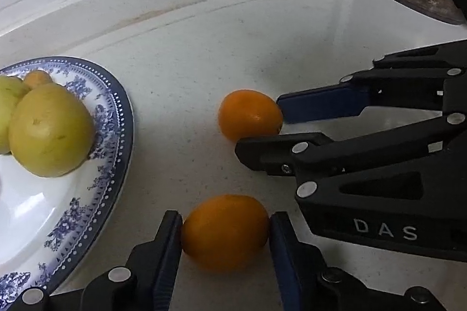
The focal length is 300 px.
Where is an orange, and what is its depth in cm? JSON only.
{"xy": [227, 229], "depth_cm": 10.5}
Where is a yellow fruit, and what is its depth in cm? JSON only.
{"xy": [52, 128], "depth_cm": 12.6}
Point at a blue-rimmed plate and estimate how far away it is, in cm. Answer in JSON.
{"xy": [41, 225], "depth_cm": 12.8}
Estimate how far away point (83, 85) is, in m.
0.190
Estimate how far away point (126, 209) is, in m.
0.141
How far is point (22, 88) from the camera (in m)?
0.149
